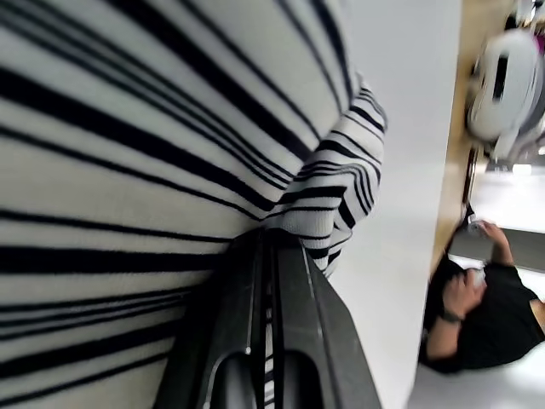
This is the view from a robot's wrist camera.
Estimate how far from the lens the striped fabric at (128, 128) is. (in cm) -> Somewhere near 5.8 cm.
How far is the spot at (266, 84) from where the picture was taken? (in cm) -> Close to 7.2 cm.
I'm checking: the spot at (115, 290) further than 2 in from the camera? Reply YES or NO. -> YES
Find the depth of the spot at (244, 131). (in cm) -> Depth: 7.4 cm.
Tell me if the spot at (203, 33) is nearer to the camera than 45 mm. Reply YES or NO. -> NO
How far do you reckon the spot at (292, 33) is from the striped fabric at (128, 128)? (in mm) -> Around 50 mm.
